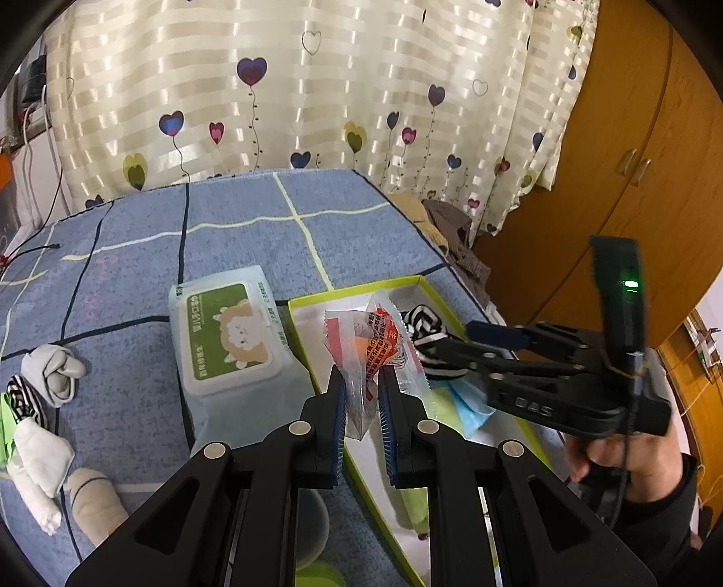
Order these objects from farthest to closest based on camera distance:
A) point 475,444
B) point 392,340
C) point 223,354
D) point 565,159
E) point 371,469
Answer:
point 565,159
point 371,469
point 223,354
point 392,340
point 475,444

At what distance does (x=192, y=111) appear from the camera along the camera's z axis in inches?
13.23

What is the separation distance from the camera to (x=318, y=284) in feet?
1.016

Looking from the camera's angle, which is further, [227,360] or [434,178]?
[434,178]

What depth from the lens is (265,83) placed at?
39.2 cm

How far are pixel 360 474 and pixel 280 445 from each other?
0.407ft

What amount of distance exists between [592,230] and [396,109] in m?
0.685

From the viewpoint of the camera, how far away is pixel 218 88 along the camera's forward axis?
352 millimetres

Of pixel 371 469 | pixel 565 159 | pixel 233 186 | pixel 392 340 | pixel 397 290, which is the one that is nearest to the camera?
pixel 392 340

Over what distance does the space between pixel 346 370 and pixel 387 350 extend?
0.024 m

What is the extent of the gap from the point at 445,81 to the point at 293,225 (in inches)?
23.51

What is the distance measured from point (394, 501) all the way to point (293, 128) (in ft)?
2.004

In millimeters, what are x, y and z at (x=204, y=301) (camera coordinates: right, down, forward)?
(-115, -1, 183)

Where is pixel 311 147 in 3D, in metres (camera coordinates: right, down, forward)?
(-0.104, -0.338, 0.530)

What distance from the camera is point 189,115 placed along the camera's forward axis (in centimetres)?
33.6

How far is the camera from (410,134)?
618 mm

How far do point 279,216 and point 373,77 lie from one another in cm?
37.6

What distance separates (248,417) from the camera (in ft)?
0.473

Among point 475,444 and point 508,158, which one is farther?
point 508,158

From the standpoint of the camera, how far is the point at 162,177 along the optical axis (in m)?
0.378

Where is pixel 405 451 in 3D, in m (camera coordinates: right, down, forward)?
(0.013, 0.043, 0.072)

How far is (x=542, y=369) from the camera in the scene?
0.451ft

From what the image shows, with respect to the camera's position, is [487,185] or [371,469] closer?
[371,469]
